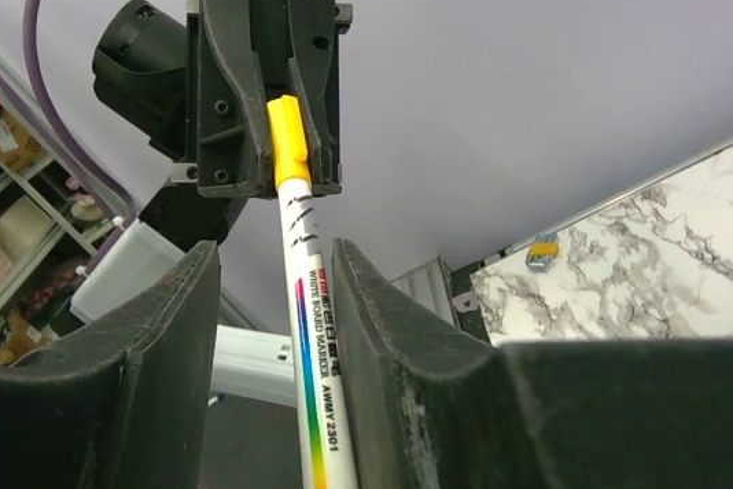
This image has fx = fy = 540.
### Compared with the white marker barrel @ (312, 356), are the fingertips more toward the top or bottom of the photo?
Top.

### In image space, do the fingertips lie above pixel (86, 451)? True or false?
True.

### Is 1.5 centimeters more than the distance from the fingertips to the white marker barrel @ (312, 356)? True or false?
False.

